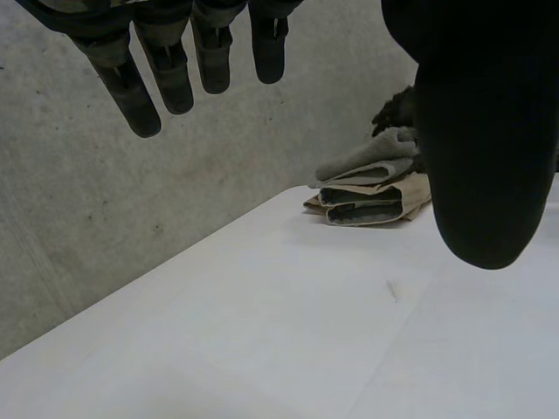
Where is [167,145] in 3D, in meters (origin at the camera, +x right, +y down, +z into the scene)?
(-0.247, -0.147, 0.748)

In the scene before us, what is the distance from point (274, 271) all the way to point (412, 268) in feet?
0.693

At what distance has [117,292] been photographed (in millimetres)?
664

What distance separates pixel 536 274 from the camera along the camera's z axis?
375mm

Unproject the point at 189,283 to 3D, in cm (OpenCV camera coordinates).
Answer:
(-16.1, 12.5, 60.5)

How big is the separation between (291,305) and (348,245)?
164mm

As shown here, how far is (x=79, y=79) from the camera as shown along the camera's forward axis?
2.030 ft

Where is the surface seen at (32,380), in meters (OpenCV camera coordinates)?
(-0.337, 0.229, 0.463)

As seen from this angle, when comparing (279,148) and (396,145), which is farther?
(279,148)

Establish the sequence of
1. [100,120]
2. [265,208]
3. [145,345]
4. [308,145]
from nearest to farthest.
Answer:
[145,345] < [100,120] < [265,208] < [308,145]

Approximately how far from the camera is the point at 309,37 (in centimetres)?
109.2

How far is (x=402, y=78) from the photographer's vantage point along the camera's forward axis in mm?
1599

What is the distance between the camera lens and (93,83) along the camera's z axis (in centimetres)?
63.7

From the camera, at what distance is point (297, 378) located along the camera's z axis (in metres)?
0.333

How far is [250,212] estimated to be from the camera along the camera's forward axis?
0.912 m

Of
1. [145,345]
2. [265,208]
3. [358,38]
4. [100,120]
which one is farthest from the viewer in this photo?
[358,38]

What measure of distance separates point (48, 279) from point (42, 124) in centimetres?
26.8

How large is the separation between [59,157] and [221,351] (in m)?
0.458

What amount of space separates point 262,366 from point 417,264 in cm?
24.4

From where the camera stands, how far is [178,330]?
47.1 centimetres

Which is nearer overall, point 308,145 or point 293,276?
point 293,276

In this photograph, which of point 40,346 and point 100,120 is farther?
point 100,120

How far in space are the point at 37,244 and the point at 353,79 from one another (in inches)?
44.61
